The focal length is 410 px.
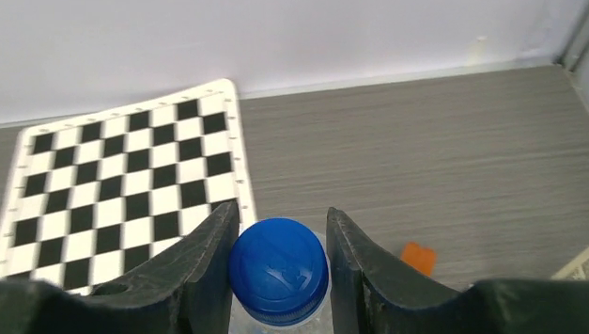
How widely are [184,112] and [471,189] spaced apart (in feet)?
1.32

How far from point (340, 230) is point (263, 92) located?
1.688 ft

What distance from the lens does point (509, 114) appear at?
53.4cm

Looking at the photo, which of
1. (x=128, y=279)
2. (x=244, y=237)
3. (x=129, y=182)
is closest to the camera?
(x=128, y=279)

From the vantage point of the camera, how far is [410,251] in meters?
0.41

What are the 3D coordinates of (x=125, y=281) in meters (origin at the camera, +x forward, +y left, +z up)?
(0.081, 0.034, -0.023)

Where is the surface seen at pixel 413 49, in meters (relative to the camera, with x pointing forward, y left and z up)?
(0.581, -0.169, 0.167)

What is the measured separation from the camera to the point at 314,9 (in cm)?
52.1

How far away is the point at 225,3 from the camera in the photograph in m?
0.51

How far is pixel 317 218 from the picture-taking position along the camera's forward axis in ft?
1.57

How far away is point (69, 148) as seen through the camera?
0.58 metres

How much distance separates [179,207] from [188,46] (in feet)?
0.73

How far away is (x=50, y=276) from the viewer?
0.47 metres

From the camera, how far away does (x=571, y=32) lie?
561 mm

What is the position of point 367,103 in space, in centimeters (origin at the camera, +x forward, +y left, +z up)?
(57.1, -10.2, 8.9)

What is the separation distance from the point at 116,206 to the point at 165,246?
0.311 feet

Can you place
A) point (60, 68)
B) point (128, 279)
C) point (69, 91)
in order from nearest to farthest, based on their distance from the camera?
point (128, 279), point (60, 68), point (69, 91)

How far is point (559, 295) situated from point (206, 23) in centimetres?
55.1

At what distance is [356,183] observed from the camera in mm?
499

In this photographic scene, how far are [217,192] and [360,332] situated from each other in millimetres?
451

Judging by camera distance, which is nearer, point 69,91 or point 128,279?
point 128,279

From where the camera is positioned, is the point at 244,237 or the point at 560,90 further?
the point at 560,90

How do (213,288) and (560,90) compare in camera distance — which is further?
(560,90)
